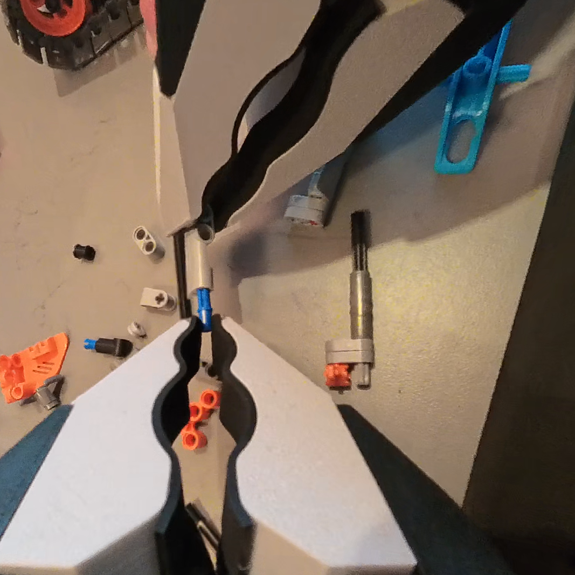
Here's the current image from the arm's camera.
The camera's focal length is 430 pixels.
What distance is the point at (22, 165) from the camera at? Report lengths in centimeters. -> 24 centimeters.
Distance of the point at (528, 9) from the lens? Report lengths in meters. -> 0.18 meters.
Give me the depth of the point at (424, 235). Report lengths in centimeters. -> 16 centimeters.
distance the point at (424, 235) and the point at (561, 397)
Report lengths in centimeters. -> 7 centimeters.
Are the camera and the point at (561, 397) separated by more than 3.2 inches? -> Yes.
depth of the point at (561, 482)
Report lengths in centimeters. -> 12 centimeters.
